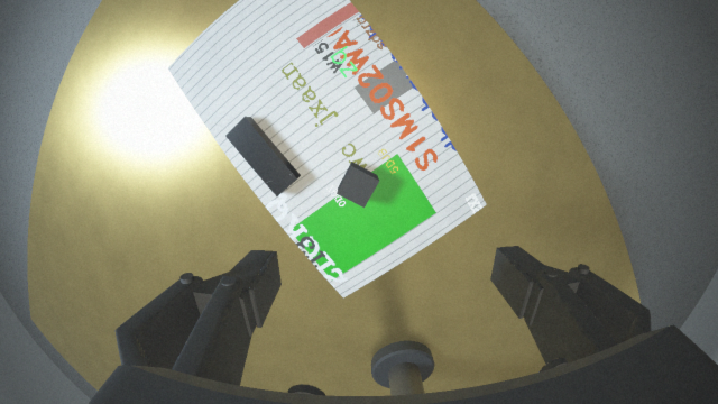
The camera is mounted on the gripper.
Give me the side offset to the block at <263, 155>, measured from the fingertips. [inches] left by 4.2
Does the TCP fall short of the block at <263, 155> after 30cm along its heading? No
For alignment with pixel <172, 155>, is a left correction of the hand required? Yes
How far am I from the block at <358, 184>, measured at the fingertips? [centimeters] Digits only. 16.5
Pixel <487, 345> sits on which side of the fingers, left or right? right
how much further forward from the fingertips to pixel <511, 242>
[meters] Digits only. 0.200
